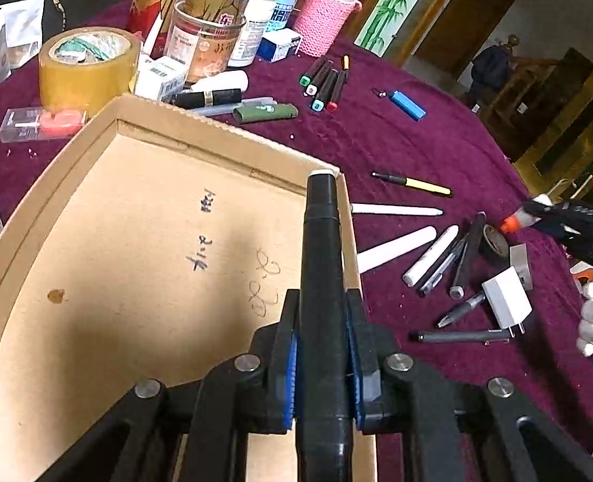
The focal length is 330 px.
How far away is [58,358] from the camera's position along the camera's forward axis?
13.3cm

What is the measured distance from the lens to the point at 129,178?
22.2cm

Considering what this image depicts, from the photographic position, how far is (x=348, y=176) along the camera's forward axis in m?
0.34

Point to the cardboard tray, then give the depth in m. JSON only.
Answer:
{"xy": [113, 238], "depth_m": 0.189}

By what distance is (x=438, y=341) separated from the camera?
244mm

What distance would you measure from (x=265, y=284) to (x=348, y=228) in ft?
0.23

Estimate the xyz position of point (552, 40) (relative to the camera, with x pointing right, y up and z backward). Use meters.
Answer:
(3.857, 2.975, -3.106)

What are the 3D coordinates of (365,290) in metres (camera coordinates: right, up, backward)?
(0.054, -0.040, -0.255)

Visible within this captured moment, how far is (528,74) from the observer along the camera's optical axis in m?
2.47

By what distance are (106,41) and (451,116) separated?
68.5 centimetres

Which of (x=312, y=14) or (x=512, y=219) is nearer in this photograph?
(x=512, y=219)

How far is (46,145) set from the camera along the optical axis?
0.21m

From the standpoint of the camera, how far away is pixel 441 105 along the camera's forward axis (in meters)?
0.66

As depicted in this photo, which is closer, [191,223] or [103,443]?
[103,443]

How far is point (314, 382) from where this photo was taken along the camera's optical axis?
8.1cm

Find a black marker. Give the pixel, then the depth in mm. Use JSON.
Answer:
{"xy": [323, 308], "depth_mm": 98}

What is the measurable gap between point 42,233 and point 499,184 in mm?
666

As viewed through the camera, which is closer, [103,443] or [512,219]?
[103,443]

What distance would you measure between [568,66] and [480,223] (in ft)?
13.03
